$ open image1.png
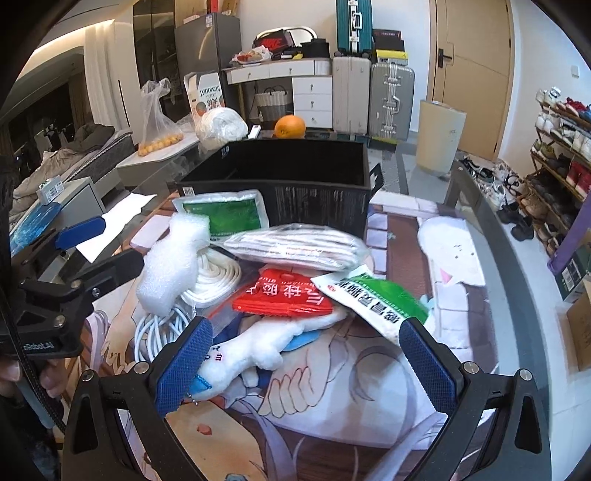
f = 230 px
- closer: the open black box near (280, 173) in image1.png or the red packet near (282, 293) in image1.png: the red packet
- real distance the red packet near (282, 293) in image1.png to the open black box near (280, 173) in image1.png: 7 inches
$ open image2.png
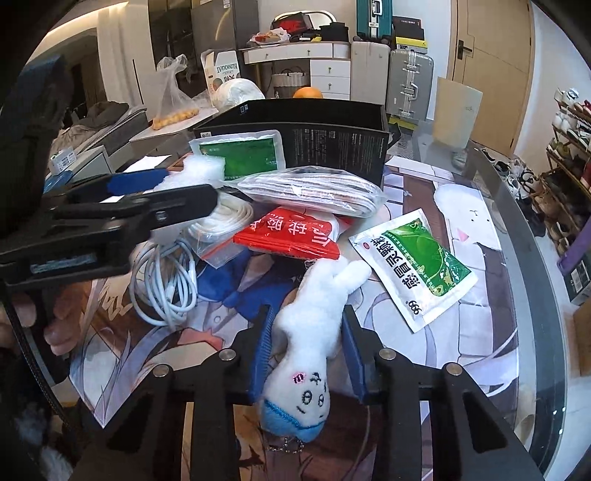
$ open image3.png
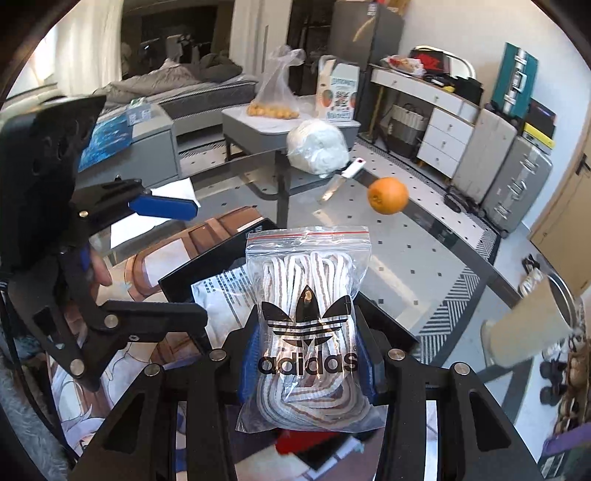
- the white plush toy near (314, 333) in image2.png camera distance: 4 inches
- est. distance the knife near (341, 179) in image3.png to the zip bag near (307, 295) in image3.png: 14 inches
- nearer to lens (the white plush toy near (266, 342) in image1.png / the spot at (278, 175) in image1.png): the white plush toy near (266, 342) in image1.png
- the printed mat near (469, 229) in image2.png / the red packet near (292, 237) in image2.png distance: 7 inches
